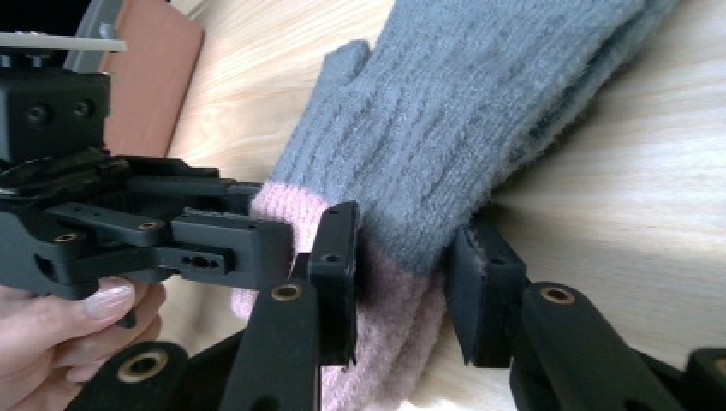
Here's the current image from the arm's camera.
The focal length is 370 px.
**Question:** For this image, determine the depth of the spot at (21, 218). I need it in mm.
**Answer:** 124 mm

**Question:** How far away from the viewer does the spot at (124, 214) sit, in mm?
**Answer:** 134 mm

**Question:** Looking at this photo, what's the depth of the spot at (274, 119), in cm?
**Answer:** 23.5 cm

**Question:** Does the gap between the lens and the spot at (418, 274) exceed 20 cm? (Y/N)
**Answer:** N

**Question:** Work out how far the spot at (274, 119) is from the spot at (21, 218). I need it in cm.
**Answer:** 13.9 cm

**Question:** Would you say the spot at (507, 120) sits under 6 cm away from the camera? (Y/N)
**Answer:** N

